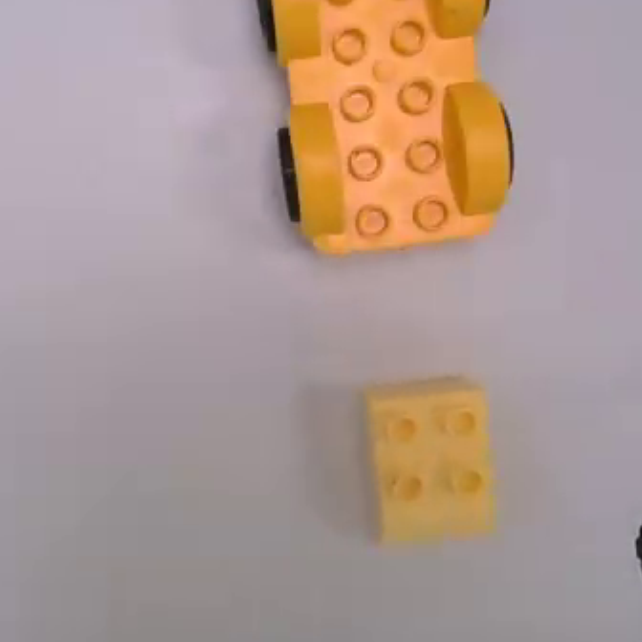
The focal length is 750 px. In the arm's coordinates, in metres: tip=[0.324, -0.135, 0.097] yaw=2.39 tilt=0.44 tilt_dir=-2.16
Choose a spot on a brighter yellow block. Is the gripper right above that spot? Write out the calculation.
Brighter yellow block: pixel (427, 423)
Where the gripper would land: (311, 364)
Gap right in the image ≈ 0.032 m
Gap up in the image ≈ -0.014 m
Image right, in the arm's axes = (cos(yaw), sin(yaw)) = (cos(2.39), sin(2.39)) = (-0.731, 0.683)
Image up, in the arm's axes = (-sin(yaw), cos(yaw)) = (-0.683, -0.731)
Move = gap right × image right + gap up × image up = 0.032 × (-0.731, 0.683) + (-0.014) × (-0.683, -0.731) = (-0.014, 0.032) m
New position = tip + move = (0.324, -0.135) + (-0.014, 0.032) = (0.310, -0.103) m
Distance to move = √((-0.014)² + 0.032²) = 0.035 m
Lined up (within 0.02 m)? 0.035 ≥ 0.02, so no
